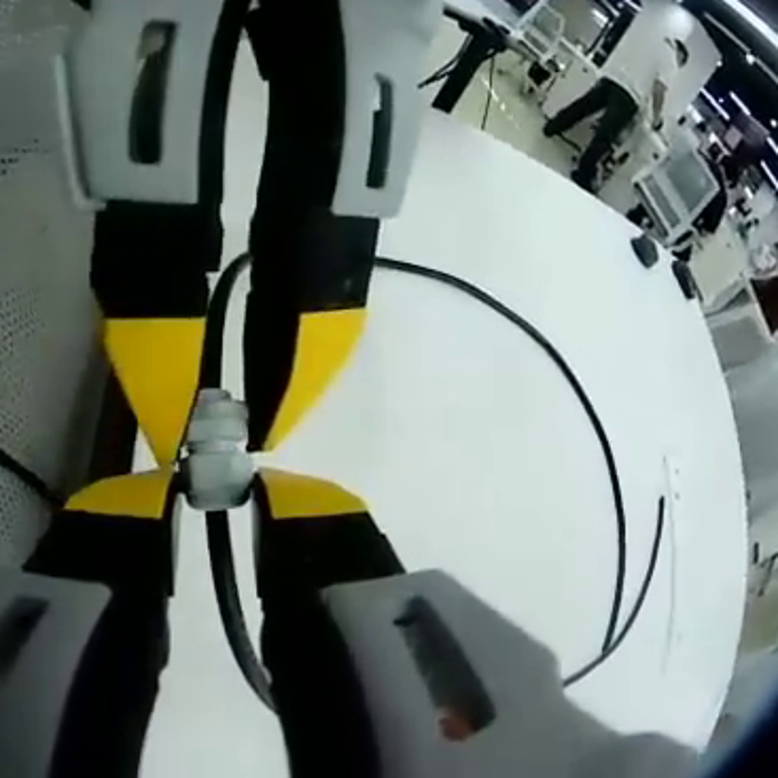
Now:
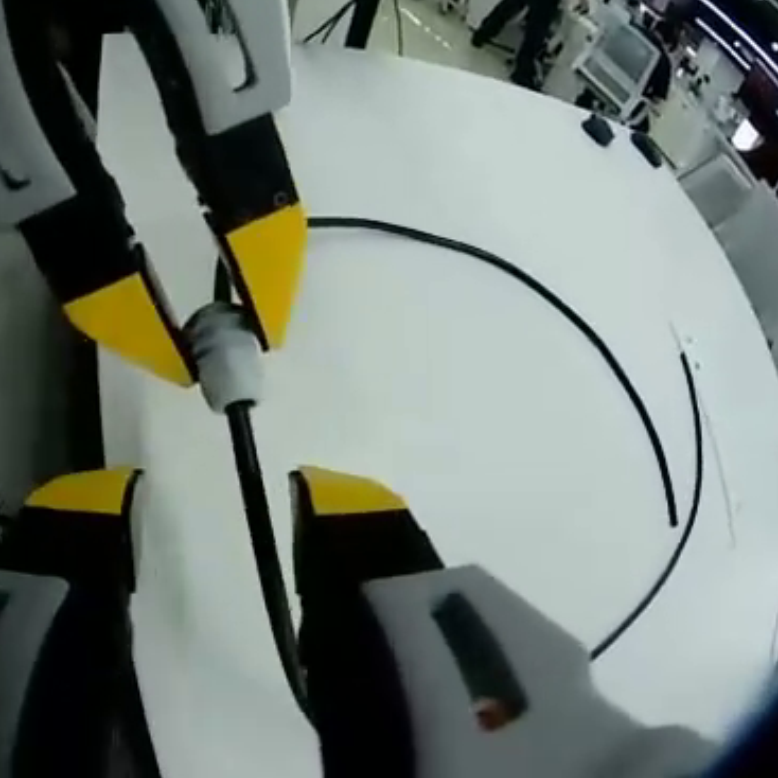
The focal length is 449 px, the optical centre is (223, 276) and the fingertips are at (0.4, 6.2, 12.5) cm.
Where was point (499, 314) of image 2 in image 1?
[524, 392]
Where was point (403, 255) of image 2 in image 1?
[453, 316]
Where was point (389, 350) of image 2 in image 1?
[421, 397]
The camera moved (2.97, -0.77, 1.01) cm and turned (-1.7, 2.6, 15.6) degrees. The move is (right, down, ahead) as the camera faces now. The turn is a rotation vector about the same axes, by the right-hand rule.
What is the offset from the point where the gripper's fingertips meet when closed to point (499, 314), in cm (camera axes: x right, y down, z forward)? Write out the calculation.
In image 1: (524, 392)
Lens distortion: too large to triangulate
Depth ≈ 27.5 cm
Right of the camera ≈ 19.7 cm
Down from the camera ≈ 2.7 cm
From the fingertips = (right, down, depth) - fingertips = (19.7, 2.7, 27.5) - (0.4, 6.2, 12.5) = (19.3, -3.5, 15.0) cm
Between the fingers? no
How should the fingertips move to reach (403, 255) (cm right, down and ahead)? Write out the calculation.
In image 1: (453, 316)
Lens distortion: too large to triangulate
Depth ≈ 29.3 cm
Right of the camera ≈ 12.5 cm
Down from the camera ≈ -1.4 cm
From the fingertips = (right, down, depth) - fingertips = (12.5, -1.4, 29.3) - (0.4, 6.2, 12.5) = (12.1, -7.6, 16.8) cm
Between the fingers? no
